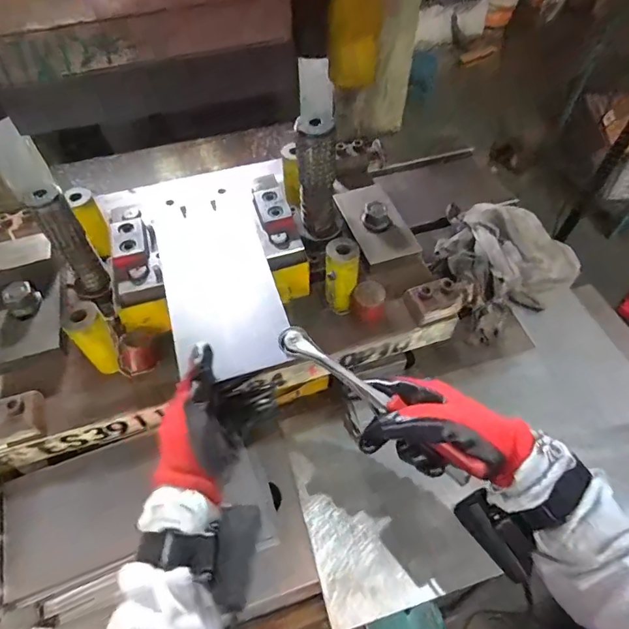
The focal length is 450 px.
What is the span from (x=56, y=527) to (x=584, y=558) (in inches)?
19.97

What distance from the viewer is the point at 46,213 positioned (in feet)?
1.533

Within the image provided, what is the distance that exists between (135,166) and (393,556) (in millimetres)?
1248

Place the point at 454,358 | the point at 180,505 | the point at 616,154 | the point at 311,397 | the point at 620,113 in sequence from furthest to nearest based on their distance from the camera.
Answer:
the point at 616,154 → the point at 620,113 → the point at 454,358 → the point at 311,397 → the point at 180,505

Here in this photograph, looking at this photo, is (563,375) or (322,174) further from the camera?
(563,375)

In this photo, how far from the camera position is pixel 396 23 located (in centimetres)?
85.4

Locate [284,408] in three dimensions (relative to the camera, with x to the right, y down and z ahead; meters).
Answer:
(-0.043, 0.135, 0.642)

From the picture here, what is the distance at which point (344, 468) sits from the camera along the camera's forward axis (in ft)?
1.947

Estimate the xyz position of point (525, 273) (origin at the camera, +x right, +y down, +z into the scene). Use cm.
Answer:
(36.5, -7.2, 77.5)

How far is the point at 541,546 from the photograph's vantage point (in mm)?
362

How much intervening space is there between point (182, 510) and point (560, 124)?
8.457 feet

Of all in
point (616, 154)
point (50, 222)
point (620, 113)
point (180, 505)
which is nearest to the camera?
point (180, 505)

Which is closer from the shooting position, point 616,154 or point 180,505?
point 180,505

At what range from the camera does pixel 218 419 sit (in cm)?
43.9

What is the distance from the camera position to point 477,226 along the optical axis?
2.586 ft

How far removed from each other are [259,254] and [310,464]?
0.286 meters

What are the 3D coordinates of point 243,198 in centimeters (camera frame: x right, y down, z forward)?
(-9.4, -15.4, 59.6)

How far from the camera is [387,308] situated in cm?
60.2

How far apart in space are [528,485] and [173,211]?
49.9 cm

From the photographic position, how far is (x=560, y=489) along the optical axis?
35.8cm

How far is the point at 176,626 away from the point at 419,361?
49.5 cm

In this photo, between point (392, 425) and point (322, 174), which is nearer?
point (392, 425)

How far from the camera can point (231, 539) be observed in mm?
343
